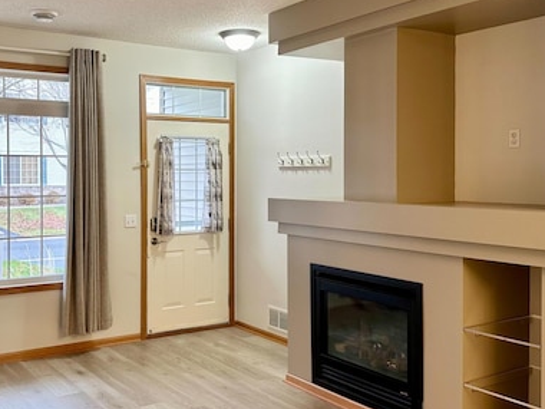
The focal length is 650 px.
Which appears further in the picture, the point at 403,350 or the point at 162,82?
the point at 162,82

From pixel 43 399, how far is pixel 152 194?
2.08 meters

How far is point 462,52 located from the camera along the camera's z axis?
158 inches

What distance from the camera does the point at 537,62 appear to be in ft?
11.8

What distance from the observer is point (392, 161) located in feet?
12.6

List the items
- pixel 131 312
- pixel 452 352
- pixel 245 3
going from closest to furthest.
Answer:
pixel 452 352 < pixel 245 3 < pixel 131 312

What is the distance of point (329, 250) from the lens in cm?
413

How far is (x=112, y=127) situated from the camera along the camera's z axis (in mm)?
5331

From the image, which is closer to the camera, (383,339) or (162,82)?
(383,339)

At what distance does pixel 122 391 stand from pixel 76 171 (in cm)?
173

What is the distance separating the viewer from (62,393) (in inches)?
165

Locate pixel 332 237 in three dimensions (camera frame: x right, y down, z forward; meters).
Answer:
(0.36, 0.20, 4.08)

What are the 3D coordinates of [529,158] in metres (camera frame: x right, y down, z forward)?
(1.40, -0.25, 3.67)

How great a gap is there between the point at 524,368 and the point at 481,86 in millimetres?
1599

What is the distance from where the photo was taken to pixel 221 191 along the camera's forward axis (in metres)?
5.96

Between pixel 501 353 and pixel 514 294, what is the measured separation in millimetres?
321

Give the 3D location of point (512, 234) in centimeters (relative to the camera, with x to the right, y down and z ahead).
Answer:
(107, 13, 302)

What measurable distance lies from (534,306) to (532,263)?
2.60 ft

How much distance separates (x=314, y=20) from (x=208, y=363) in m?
2.62

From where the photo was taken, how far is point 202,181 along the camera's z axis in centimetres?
588

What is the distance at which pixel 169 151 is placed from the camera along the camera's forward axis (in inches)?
222

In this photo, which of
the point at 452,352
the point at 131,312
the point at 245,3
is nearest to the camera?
the point at 452,352

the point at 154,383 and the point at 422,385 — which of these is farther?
the point at 154,383
